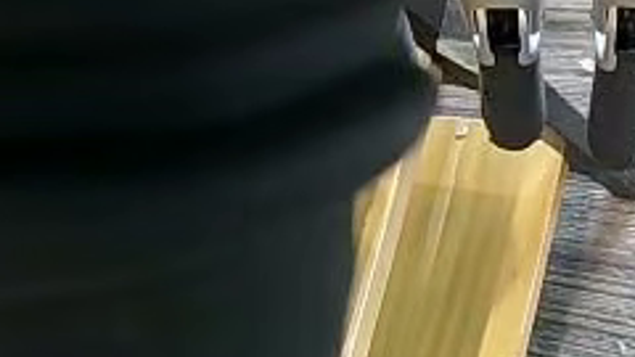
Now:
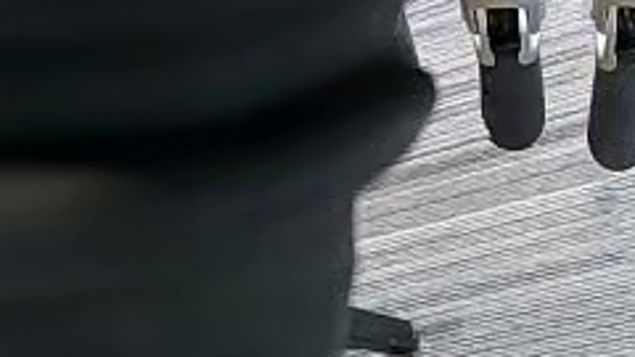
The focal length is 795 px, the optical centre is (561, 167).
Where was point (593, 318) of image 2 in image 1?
out of view
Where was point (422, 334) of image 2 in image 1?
out of view
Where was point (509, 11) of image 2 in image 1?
on the gripper
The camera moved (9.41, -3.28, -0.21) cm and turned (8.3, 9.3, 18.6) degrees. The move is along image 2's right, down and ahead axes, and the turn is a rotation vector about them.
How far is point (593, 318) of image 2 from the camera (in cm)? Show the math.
In image 1: out of view, so can't triangulate
Estimated depth ~ 58.8 cm
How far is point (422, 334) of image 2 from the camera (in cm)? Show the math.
In image 1: out of view, so can't triangulate
Estimated depth ~ 63.6 cm
